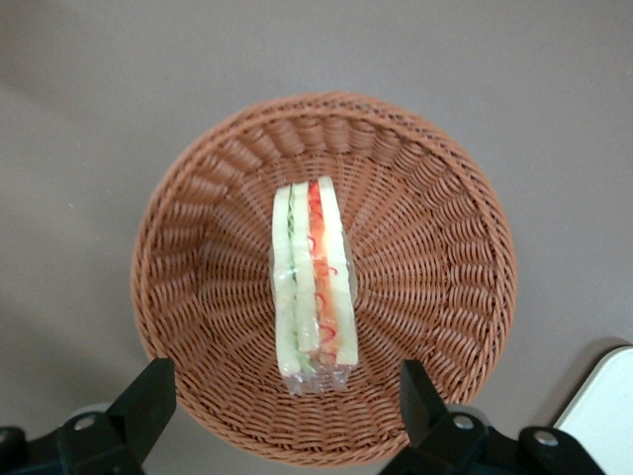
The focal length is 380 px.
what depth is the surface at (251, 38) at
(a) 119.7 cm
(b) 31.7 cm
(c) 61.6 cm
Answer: (b)
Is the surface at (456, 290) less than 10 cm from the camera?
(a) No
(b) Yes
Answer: (a)
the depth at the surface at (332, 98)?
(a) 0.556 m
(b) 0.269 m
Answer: (b)
